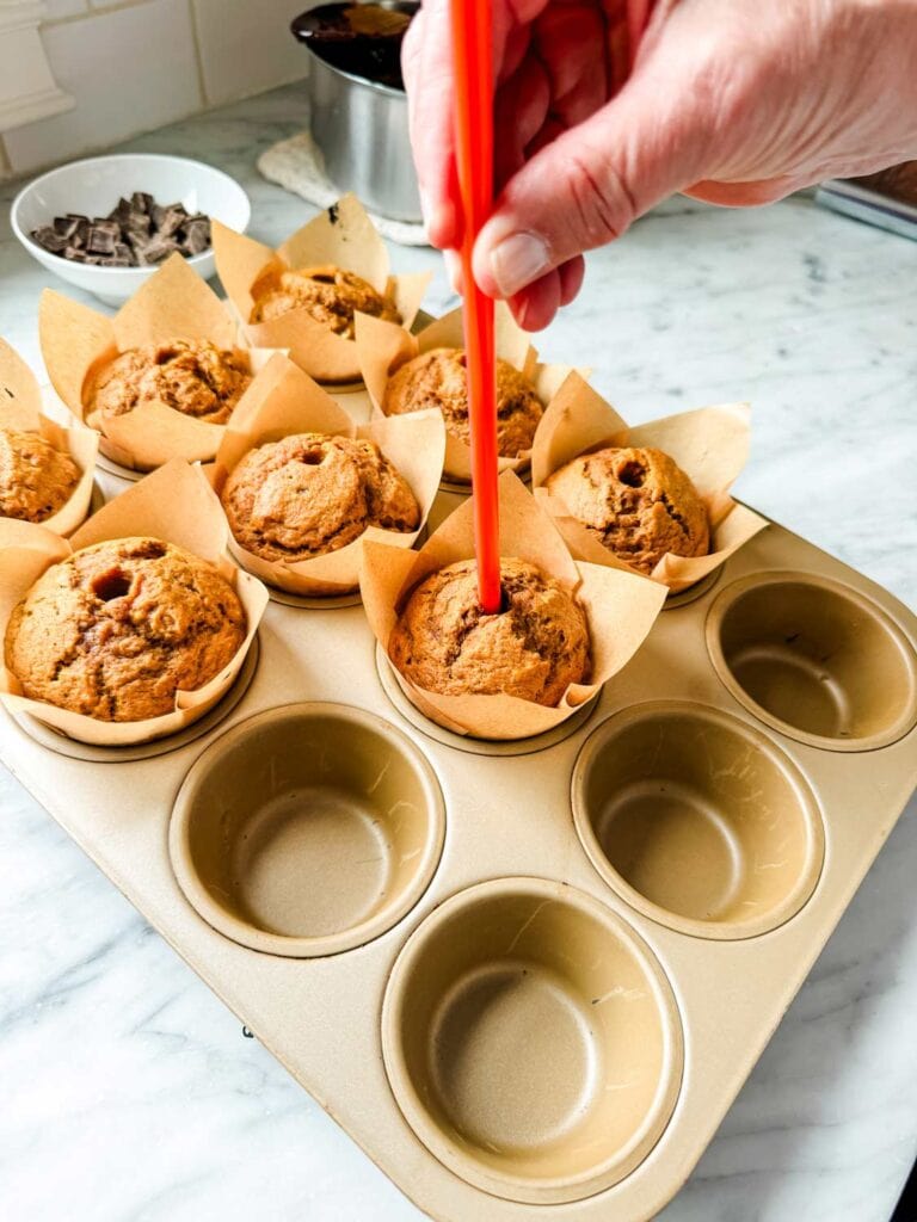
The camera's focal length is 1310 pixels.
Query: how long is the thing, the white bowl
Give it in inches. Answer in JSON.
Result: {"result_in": 3.8}
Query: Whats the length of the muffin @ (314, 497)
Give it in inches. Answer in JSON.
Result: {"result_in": 2.2}
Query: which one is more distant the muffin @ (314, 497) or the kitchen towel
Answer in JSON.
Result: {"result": "kitchen towel"}
